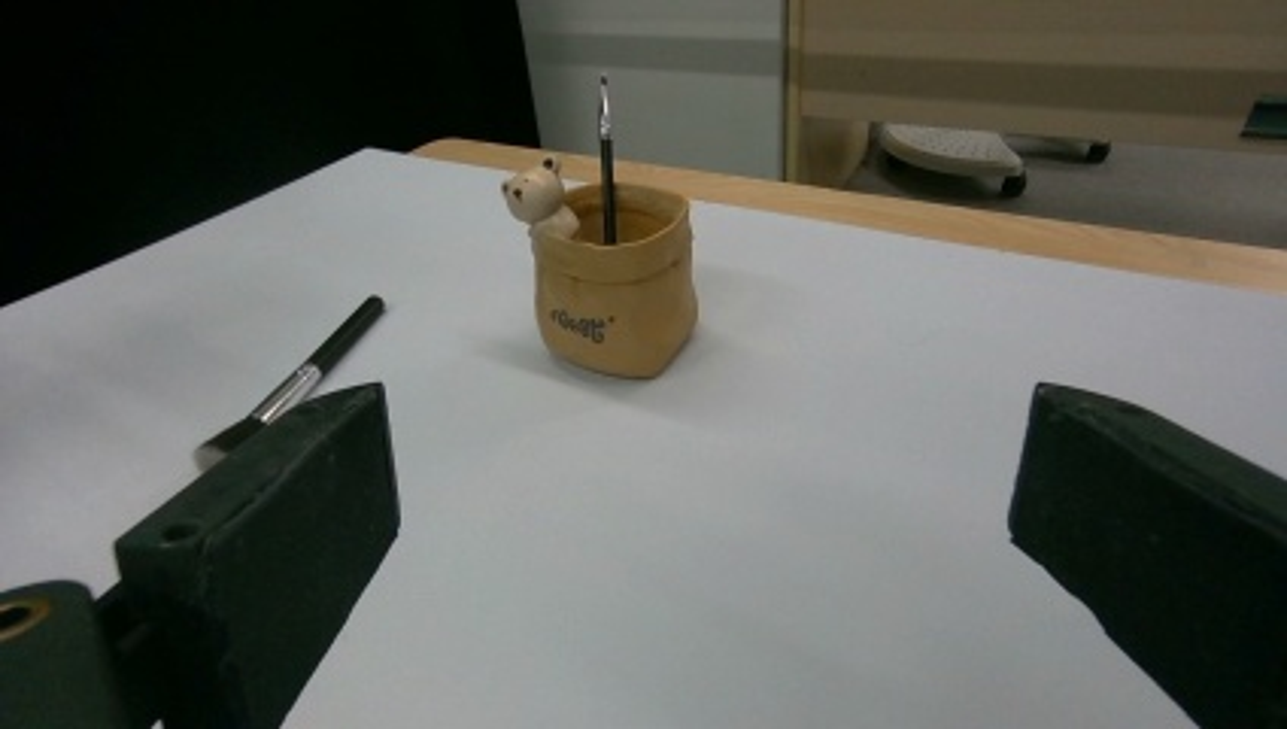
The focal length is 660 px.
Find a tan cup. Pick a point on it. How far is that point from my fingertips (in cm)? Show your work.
Where the fingertips would meet: pixel (694, 402), depth: about 11.2 cm
Tan cup: pixel (614, 290), depth: about 30.1 cm
Ahead = object depth - fingertip depth = 30.1 - 11.2 = 18.9 cm
Right of the fingertips: about -2.1 cm
Down from the fingertips: about -4.0 cm
Total distance = sqrt(ahead^2 + right^2 + down^2) = sqrt(18.9^2 + (-2.1)^2 + (-4.0)^2) = 19.4 cm
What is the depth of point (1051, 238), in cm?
43.7
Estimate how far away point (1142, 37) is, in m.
1.114
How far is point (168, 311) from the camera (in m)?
0.447
